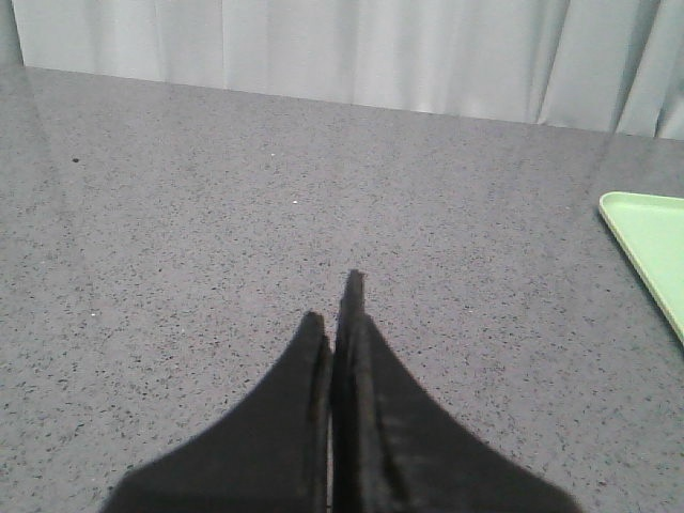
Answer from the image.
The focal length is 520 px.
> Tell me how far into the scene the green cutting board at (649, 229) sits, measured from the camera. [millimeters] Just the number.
518
